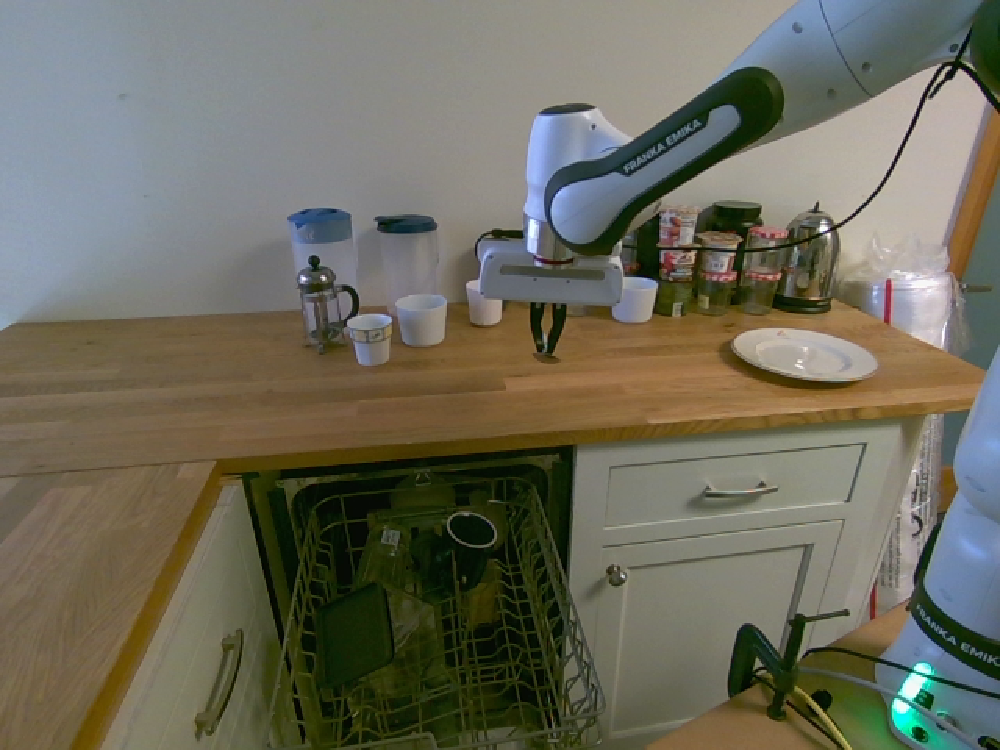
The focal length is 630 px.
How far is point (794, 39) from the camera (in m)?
0.539
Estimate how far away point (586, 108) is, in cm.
72.6
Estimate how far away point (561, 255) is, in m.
0.804
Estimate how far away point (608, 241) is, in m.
0.663
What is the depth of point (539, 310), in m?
0.887
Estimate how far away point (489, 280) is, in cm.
85.8
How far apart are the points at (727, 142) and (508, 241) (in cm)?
33.5
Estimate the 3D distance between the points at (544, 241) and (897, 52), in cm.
40.2
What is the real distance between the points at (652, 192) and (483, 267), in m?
0.291
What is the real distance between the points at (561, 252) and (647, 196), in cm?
19.5
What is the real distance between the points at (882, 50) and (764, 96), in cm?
9.1
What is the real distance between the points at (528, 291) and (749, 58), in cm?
39.3
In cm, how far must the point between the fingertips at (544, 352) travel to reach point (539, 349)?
1.8
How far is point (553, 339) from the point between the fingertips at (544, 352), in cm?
3.4
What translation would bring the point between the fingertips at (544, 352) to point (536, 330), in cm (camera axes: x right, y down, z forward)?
-1.4, -3.0, -3.3
